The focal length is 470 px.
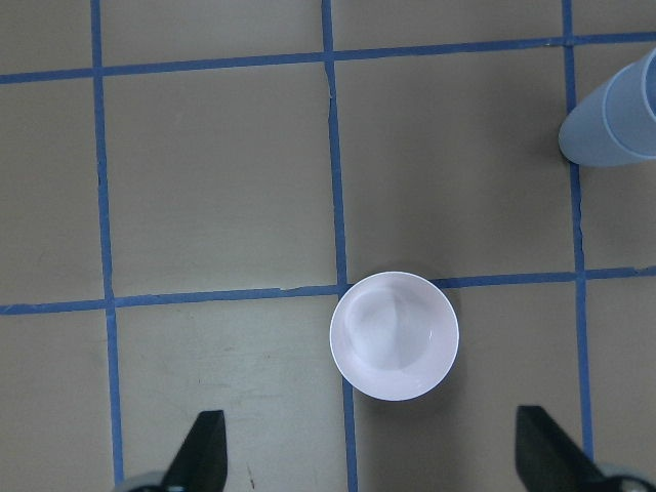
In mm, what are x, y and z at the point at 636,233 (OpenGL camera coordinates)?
(309, 12, -481)

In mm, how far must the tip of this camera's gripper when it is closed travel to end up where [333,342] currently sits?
307

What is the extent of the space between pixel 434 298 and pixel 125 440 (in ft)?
1.149

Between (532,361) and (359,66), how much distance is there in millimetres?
350

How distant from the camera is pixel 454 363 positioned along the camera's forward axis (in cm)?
48.5

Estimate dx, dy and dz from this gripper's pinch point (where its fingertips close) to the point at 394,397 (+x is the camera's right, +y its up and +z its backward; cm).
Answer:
(4.7, -8.8, -29.6)

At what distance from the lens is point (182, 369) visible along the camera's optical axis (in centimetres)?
49.1

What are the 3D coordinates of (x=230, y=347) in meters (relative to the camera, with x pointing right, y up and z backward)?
(-0.106, -0.106, -0.490)

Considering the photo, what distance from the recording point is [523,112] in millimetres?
483

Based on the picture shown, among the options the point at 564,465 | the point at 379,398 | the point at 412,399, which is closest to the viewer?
the point at 564,465

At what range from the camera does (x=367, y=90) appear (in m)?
0.486

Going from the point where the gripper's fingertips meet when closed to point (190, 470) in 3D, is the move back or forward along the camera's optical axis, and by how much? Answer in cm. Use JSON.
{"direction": "back", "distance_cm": 4.8}

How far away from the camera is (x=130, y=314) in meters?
0.492

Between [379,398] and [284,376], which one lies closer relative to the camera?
[379,398]

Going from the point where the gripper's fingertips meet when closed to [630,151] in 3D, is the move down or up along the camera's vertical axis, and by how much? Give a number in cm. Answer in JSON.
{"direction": "up", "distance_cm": 13.4}

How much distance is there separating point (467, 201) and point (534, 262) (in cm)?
9.2

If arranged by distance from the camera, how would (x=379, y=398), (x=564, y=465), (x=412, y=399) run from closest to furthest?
(x=564, y=465)
(x=379, y=398)
(x=412, y=399)

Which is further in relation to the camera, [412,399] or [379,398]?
[412,399]

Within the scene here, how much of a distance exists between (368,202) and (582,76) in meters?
0.253

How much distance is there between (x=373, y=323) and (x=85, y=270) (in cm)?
30.4

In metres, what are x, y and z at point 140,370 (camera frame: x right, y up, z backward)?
(-0.199, -0.130, -0.492)

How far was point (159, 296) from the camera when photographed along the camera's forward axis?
49.2 centimetres

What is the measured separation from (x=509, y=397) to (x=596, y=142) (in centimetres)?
25.9

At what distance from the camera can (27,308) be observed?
1.623 feet

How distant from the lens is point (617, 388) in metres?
0.481

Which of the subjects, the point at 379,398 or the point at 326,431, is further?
the point at 326,431

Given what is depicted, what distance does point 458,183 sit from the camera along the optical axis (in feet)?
1.590
